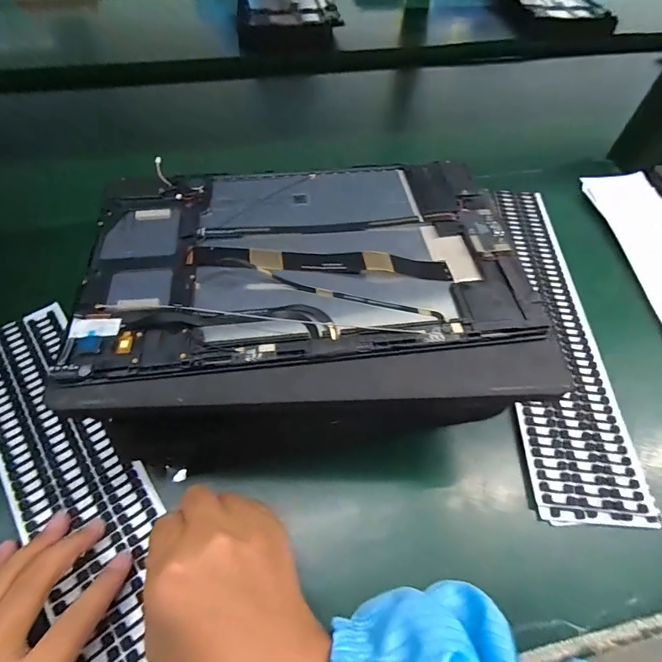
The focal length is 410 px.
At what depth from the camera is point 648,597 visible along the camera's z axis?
233 millimetres

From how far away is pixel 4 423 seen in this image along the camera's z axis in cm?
26.9

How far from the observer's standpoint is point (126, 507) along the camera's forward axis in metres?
0.248

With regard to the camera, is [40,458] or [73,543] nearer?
[73,543]

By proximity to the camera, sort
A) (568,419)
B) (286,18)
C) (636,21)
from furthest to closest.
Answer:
(636,21) > (286,18) > (568,419)

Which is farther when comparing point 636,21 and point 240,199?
point 636,21

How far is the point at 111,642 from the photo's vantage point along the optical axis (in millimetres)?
213

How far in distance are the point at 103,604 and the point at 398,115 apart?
115.4 centimetres

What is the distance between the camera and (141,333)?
0.199 meters

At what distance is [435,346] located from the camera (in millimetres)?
204

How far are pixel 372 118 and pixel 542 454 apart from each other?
4.615 feet

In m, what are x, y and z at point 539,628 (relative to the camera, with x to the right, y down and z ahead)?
(0.109, 0.155, 0.224)

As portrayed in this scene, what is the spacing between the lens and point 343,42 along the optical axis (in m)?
0.966

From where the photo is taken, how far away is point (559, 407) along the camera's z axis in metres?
0.285

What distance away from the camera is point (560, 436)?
275mm

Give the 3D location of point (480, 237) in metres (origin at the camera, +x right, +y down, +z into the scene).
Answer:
(0.089, -0.057, 0.244)

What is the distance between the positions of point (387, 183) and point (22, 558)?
29.6 centimetres

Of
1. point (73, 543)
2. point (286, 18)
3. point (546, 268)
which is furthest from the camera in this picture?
point (286, 18)

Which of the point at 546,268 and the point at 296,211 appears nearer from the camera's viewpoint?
the point at 296,211

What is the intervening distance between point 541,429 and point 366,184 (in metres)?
0.202

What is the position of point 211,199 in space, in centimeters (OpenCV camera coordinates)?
(-7.8, -8.6, 26.2)

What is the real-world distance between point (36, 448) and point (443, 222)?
0.960ft

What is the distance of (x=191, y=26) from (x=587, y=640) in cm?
150.3
